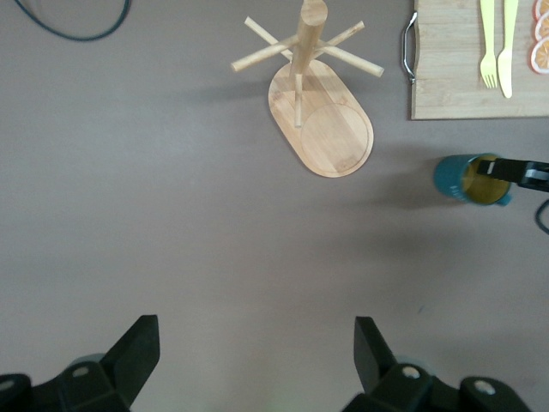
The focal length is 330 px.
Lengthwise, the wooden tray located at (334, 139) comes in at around 8.5 inches.
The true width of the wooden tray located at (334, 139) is 5.2 inches.
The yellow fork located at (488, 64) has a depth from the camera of 21.9 inches.
